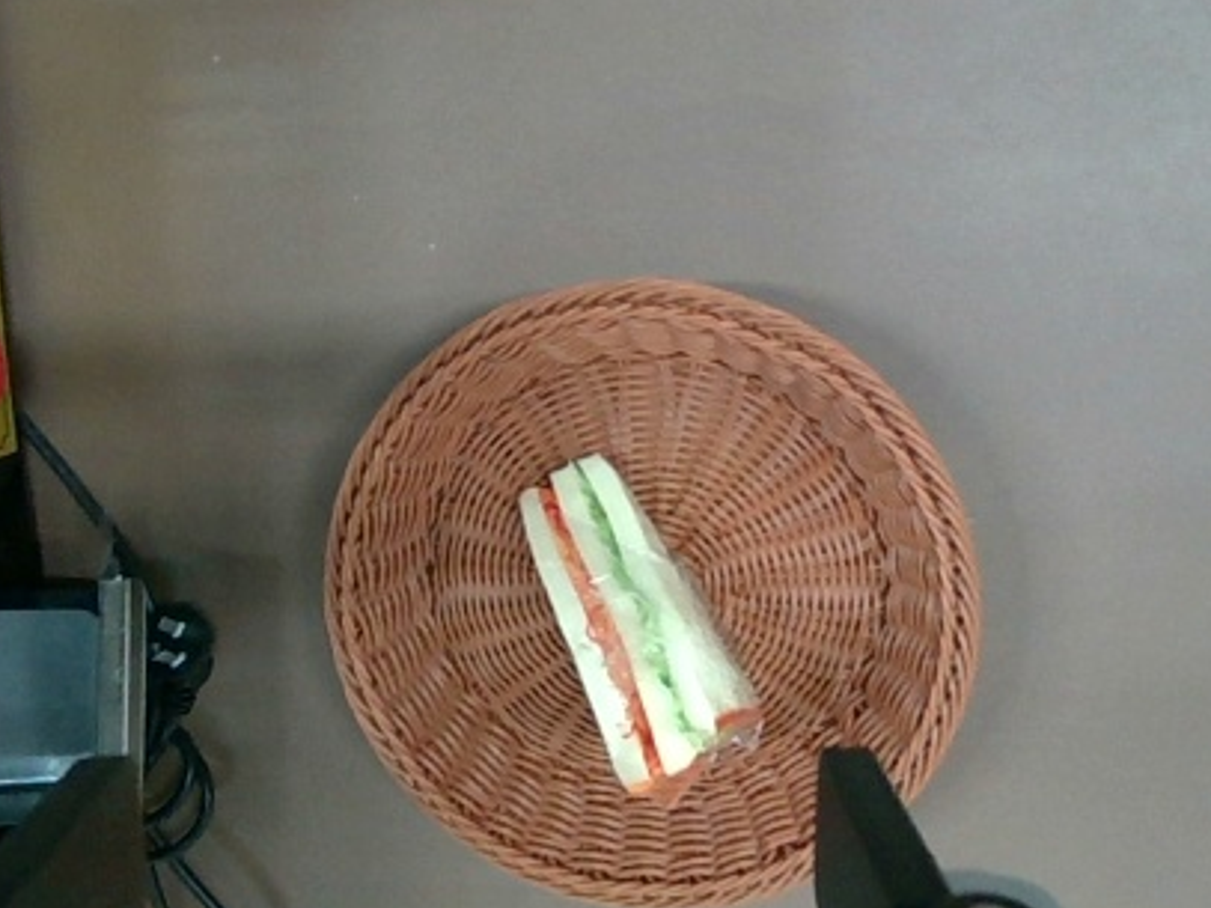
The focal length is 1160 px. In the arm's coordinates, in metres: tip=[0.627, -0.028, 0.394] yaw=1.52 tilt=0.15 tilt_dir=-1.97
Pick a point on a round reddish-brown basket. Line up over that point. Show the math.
Round reddish-brown basket: pixel (781, 465)
Where the gripper would land: (722, 399)
Error right in the image ≈ 0.027 m
Error up in the image ≈ -0.031 m
Image right, in the arm's axes = (cos(yaw), sin(yaw)) = (cos(1.52), sin(1.52)) = (0.051, 0.999)
Image up, in the arm's axes = (-sin(yaw), cos(yaw)) = (-0.999, 0.051)
Move = error right × image right + error up × image up = 0.027 × (0.051, 0.999) + (-0.031) × (-0.999, 0.051) = (0.032, 0.025) m
Goal = tip + move = (0.627, -0.028) + (0.032, 0.025) = (0.659, -0.003) m
Length of the move = √(0.032² + 0.025²) = 0.041 m
Lined up to begin with (within 0.02 m)? 0.041 ≥ 0.02, so no
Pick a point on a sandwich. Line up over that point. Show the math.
Sandwich: pixel (667, 689)
Where the gripper would land: (722, 399)
Error right in the image ≈ -0.016 m
Error up in the image ≈ -0.104 m
Image right, in the arm's axes = (cos(yaw), sin(yaw)) = (cos(1.52), sin(1.52)) = (0.051, 0.999)
Image up, in the arm's axes = (-sin(yaw), cos(yaw)) = (-0.999, 0.051)
Move = error right × image right + error up × image up = -0.016 × (0.051, 0.999) + (-0.104) × (-0.999, 0.051) = (0.103, -0.021) m
Goal = tip + move = (0.627, -0.028) + (0.103, -0.021) = (0.730, -0.049) m
Length of the move = √(0.103² + (-0.021)²) = 0.105 m
Lined up to begin with (within 0.02 m)? 0.105 ≥ 0.02, so no
